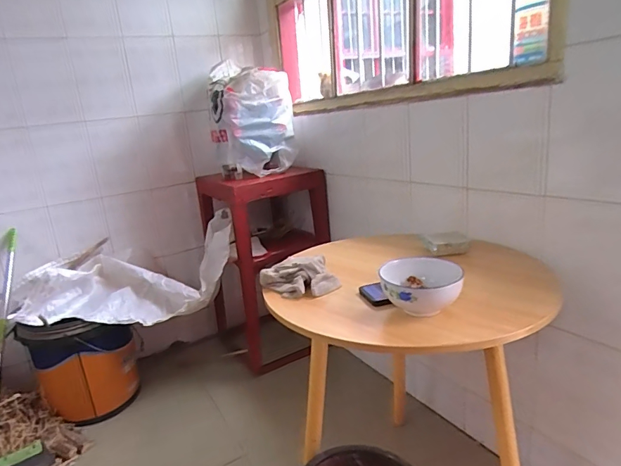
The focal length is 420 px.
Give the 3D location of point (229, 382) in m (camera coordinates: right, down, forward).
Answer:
(-0.326, 0.598, 1.655)

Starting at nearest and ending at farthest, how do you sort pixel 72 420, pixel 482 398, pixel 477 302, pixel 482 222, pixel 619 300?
1. pixel 477 302
2. pixel 619 300
3. pixel 482 222
4. pixel 482 398
5. pixel 72 420

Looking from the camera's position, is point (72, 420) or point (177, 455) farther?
point (72, 420)

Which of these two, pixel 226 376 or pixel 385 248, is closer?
pixel 385 248

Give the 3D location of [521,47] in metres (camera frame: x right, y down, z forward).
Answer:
(0.517, -0.457, 1.080)

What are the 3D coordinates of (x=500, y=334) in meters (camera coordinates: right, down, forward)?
(0.291, 0.157, 0.674)

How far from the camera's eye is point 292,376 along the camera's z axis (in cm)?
163.4

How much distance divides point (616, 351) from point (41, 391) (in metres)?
1.78

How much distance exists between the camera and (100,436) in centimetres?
145.8

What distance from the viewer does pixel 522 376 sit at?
1.11 meters

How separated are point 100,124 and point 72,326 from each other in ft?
2.73

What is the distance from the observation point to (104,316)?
141.8cm

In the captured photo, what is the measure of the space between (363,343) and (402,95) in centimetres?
87.8

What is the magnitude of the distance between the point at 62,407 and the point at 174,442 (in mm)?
487

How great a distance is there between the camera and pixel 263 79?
1594 millimetres

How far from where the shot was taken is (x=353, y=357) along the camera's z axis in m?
1.78

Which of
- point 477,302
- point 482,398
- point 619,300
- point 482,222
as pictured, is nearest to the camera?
point 477,302

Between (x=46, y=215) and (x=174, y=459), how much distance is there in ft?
3.54

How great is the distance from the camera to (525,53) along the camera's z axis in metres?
1.07

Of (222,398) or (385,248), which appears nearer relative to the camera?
(385,248)

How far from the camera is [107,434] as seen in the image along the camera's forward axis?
4.792 feet

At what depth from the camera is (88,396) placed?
1.55 m

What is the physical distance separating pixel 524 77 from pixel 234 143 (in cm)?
96.2
